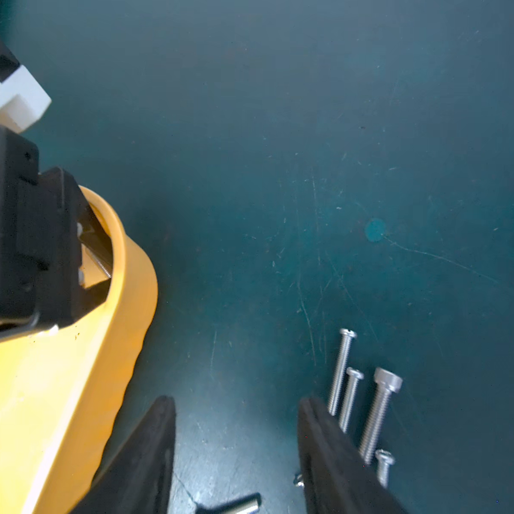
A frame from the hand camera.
fingertip plane to the thin silver metal screw at (354, 375): 5.4 cm.
the thin silver metal screw at (354, 375) offset from gripper (L/R): Right 7.2 cm.
